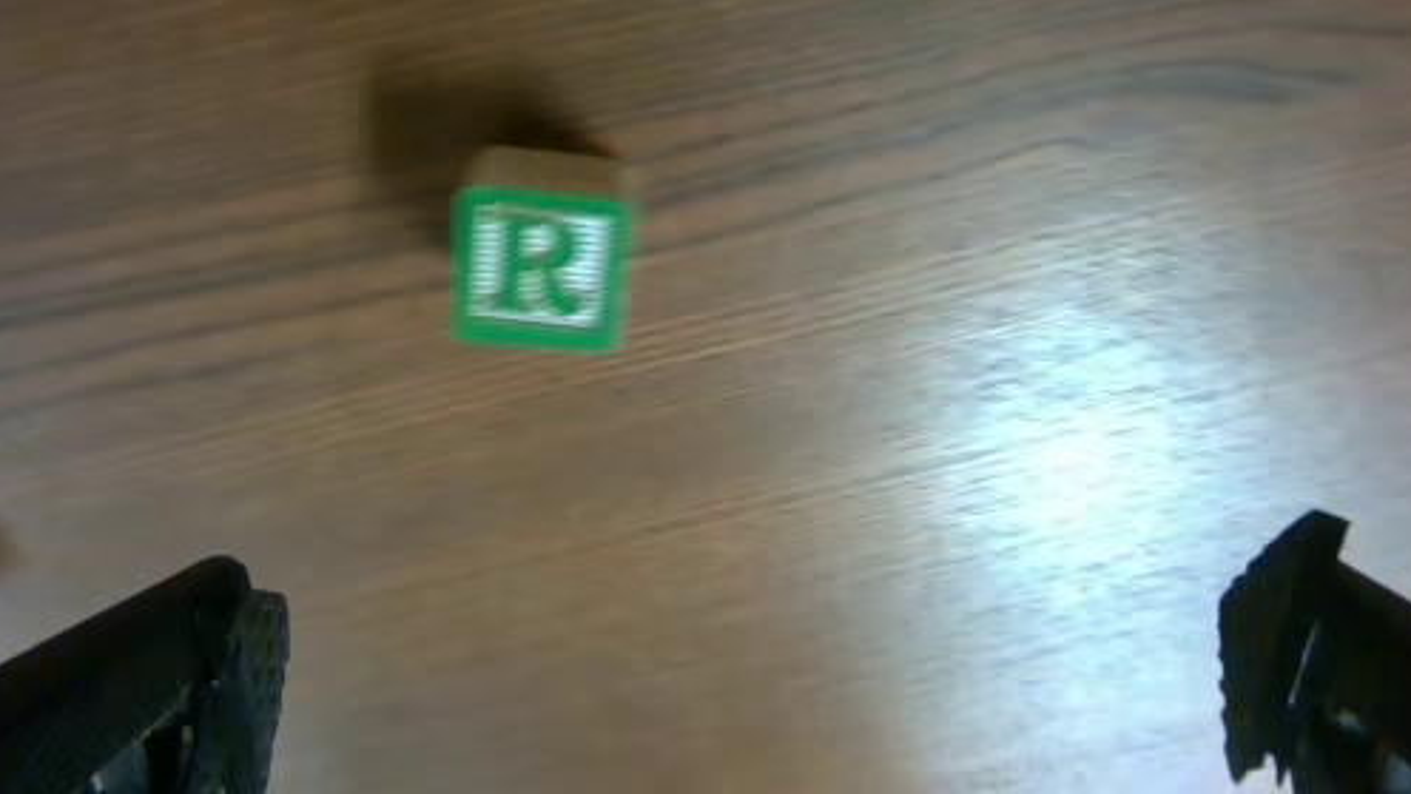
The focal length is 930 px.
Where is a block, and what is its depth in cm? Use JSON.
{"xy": [541, 243], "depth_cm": 16.6}
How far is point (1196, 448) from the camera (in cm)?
23.9
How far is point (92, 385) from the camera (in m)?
0.197
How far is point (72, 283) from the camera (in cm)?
18.9
